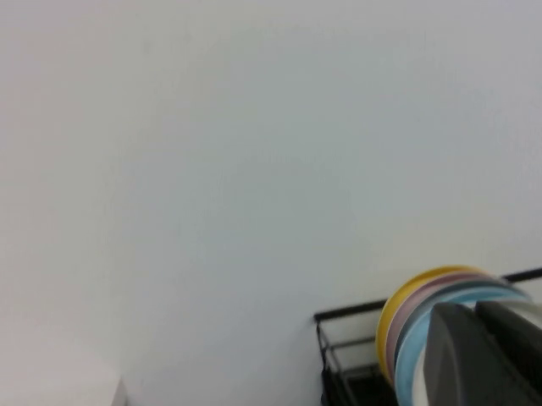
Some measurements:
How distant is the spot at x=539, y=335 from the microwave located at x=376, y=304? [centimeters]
microwave not found
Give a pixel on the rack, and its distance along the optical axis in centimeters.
x=347, y=312, 70 centimetres
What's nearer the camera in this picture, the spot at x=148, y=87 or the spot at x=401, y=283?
the spot at x=148, y=87
